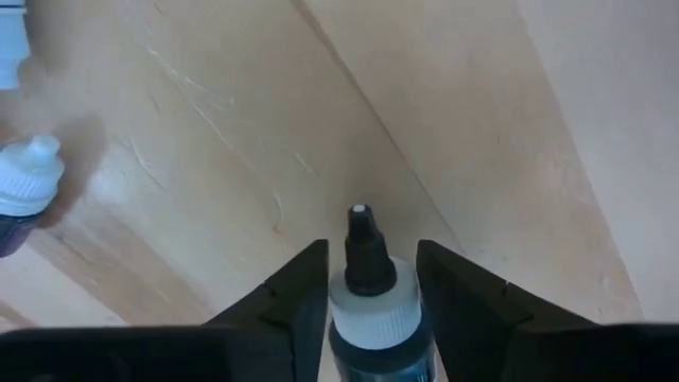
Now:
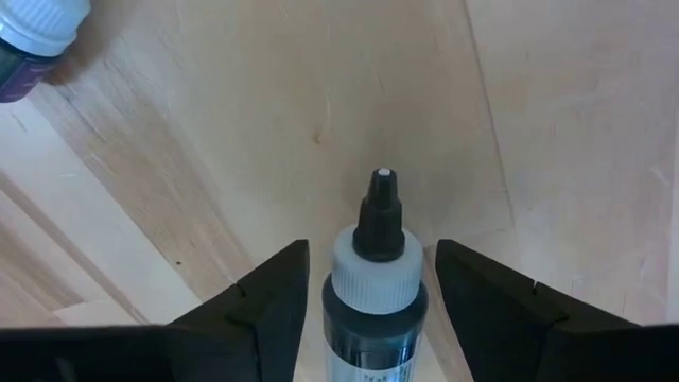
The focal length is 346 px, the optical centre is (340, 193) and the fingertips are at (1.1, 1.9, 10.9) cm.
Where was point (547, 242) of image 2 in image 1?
[509, 275]
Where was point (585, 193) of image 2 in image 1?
[525, 227]
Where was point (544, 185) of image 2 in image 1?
[487, 227]
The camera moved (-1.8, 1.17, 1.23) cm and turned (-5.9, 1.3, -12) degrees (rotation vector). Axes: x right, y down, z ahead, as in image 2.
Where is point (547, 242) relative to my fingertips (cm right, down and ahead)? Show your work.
Same point in image 1: (509, 275)
Lens distortion: small
Corrected for the turn = (509, 275) rotated by (5.9, -1.3, 12) degrees = (479, 269)
Parallax in x = 479 - 547 = -68 px
Pixels from centre = 479 - 340 = 139 px
Depth = (focal length * move right - pixels from centre * move ahead) / parallax = (346 * (-1.8) - 139 * 1.23) / (-68) = (-622.8 - 170.97) / (-68) = -793.77 / (-68) = 11.7 cm
Right of the camera = (x - centre x) * depth / focal length = (547 - 340) * 11.7 / 346 = 7.0 cm
Down from the camera = (y - centre y) * depth / focal length = (242 - 193) * 11.7 / 346 = 1.7 cm
Offset = (right, down, depth) - fingertips = (7.0, 1.7, 11.7) - (1.1, 1.9, 10.9) = (5.9, -0.2, 0.8) cm
Is that point where the fingertips would close? no
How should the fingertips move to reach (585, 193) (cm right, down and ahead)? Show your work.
Same point in image 1: (525, 227)
Lens distortion: small
Corrected for the turn = (525, 227) rotated by (5.9, -1.3, 12) degrees = (506, 227)
Parallax in x = 506 - 585 = -79 px
Pixels from centre = 506 - 340 = 166 px
Depth = (focal length * move right - pixels from centre * move ahead) / parallax = (346 * (-1.8) - 166 * 1.23) / (-79) = (-622.8 - 204.18) / (-79) = -826.98 / (-79) = 10.5 cm
Right of the camera = (x - centre x) * depth / focal length = (585 - 340) * 10.5 / 346 = 7.4 cm
Down from the camera = (y - centre y) * depth / focal length = (193 - 193) * 10.5 / 346 = 0.0 cm
Offset = (right, down, depth) - fingertips = (7.4, 0.0, 10.5) - (1.1, 1.9, 10.9) = (6.3, -1.9, -0.4) cm
Is that point where the fingertips would close? no
